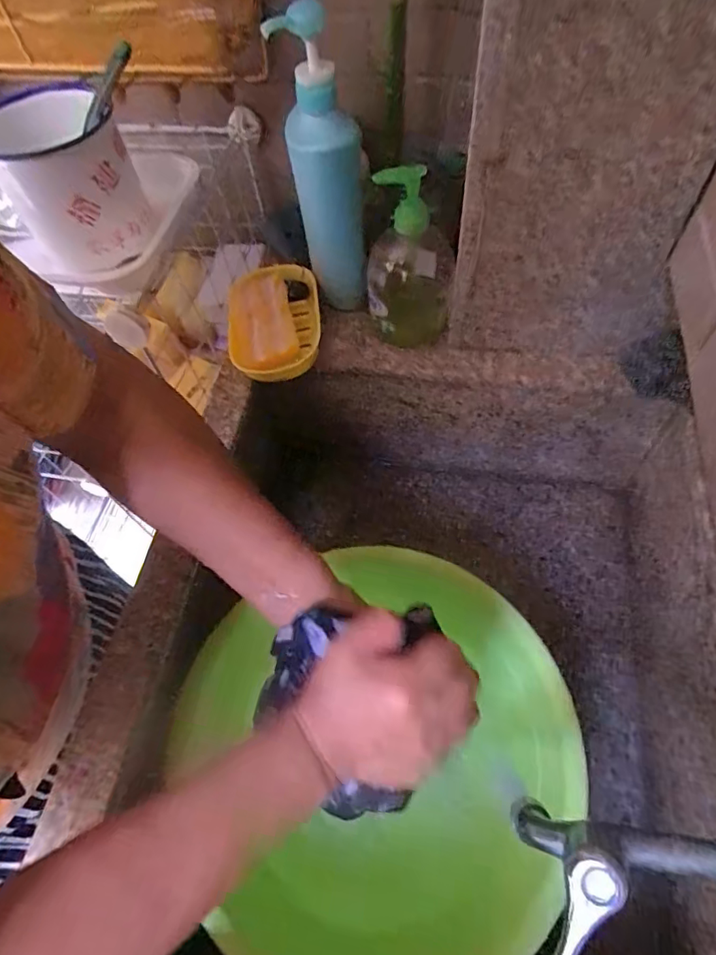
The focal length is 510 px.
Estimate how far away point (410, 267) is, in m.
0.453
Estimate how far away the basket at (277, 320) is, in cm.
53.7
